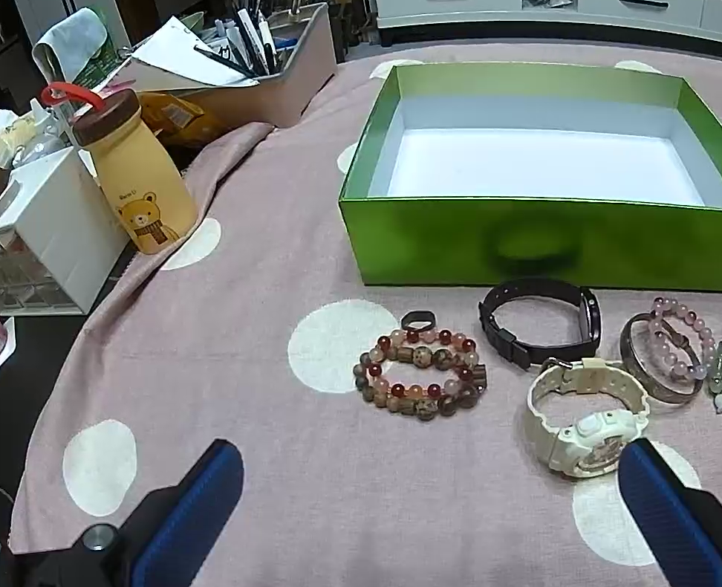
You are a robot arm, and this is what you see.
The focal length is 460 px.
In the depth comparison of the yellow bear bottle seen at <143, 175> and the cream watch seen at <585, 424>, the closer one is the cream watch.
The TV cabinet seen at <578, 1> sits 1429 millimetres from the camera.
Between the black watch seen at <537, 316> and the pen tray seen at <251, 64>, the one that lies farther from the camera is the pen tray.
The camera sees the empty green box seen at <563, 246> at a depth of 245 millimetres.
For the point at <171, 506> versus the point at <41, 294>, closer to the camera is the point at <171, 506>.
The point at <260, 19> is farther from the camera than the point at <388, 221> by 197 millimetres.
